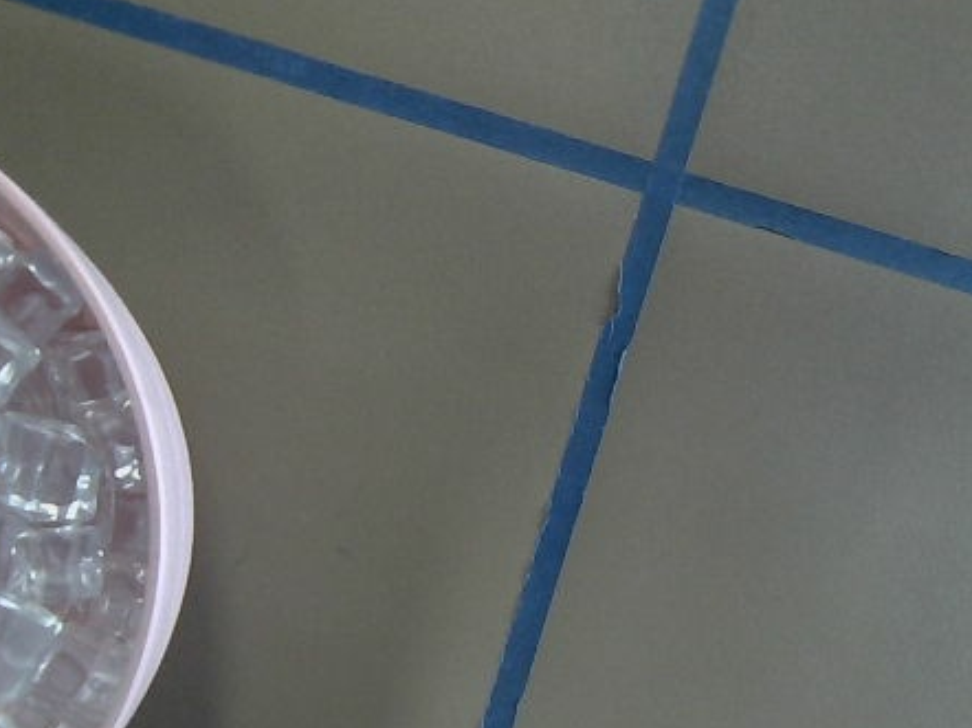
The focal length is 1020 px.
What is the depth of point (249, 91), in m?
0.312
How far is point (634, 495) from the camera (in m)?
0.319
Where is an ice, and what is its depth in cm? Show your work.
Location: (49, 465)
Edge pixels: (39, 520), (56, 420)
Size in the image = sqrt((56 - 39)^2 + (520 - 420)^2) = 101 px
Real size: about 2.6 cm
Distance = focal length * real size / size in the image = 1020 * 2.6 / 101 = 26.3 cm
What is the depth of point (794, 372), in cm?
31.7
